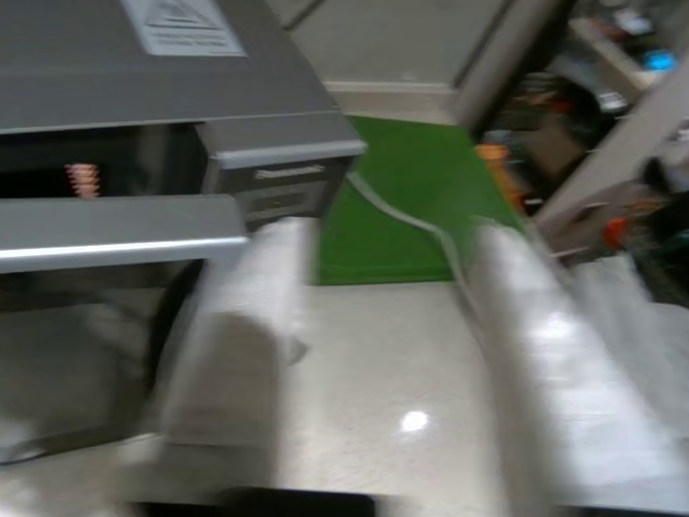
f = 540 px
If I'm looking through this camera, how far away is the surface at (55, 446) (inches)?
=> 16.1 inches
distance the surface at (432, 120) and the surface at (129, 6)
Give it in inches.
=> 25.7 inches
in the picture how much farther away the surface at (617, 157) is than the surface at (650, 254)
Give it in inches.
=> 12.6 inches
